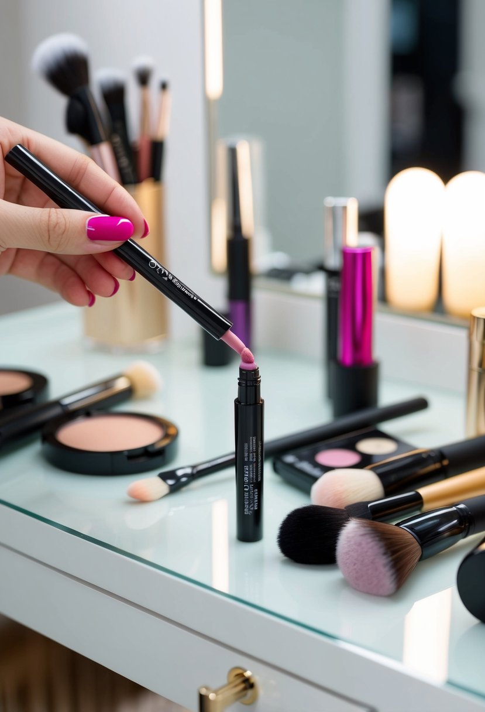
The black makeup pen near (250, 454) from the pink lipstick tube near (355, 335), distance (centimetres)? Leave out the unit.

17.7

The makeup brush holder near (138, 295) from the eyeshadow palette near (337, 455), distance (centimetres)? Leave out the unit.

24.4

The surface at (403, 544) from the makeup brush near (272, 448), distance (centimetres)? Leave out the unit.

13.8

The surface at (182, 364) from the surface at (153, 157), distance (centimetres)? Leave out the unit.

13.7

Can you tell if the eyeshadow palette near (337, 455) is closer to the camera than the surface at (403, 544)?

no

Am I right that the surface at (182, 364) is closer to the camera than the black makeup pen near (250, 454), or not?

no

